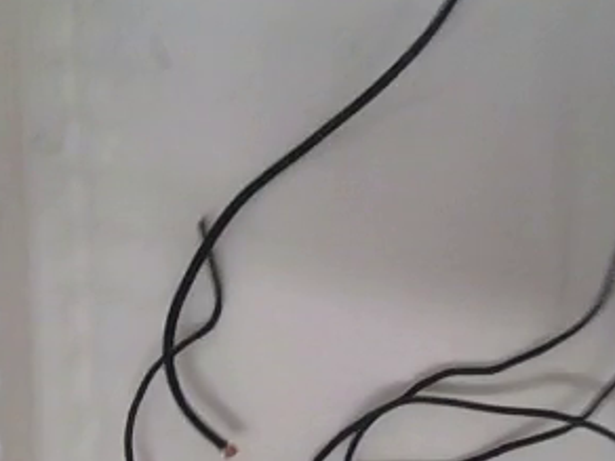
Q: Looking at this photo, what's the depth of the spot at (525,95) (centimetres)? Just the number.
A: 20.9
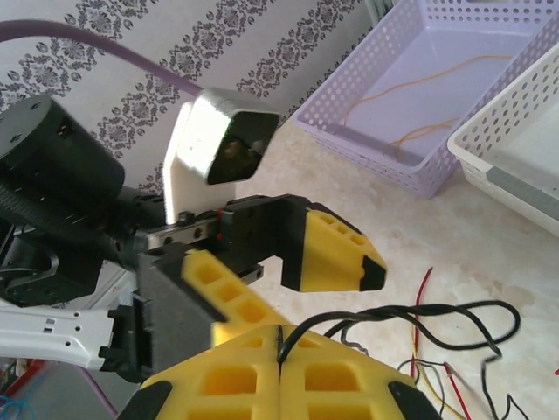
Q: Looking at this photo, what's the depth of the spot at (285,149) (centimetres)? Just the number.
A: 67.6
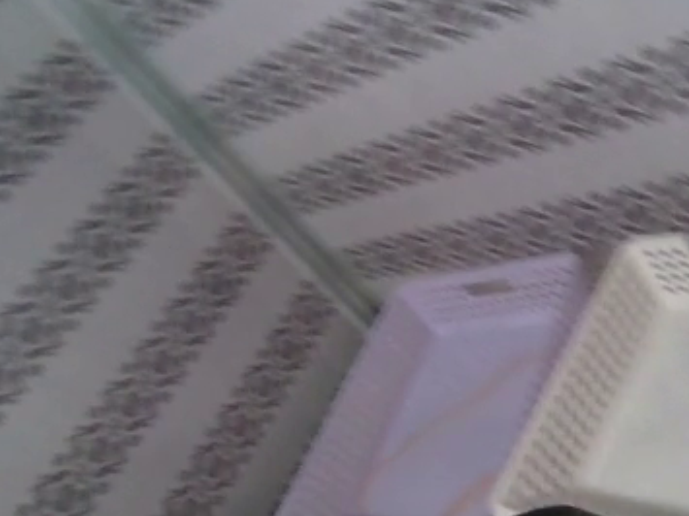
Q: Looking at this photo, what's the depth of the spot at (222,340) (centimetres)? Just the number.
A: 96.2
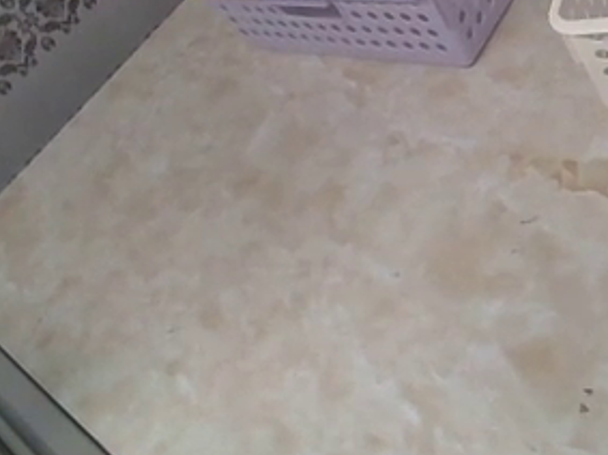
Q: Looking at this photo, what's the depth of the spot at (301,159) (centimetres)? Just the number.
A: 60.7
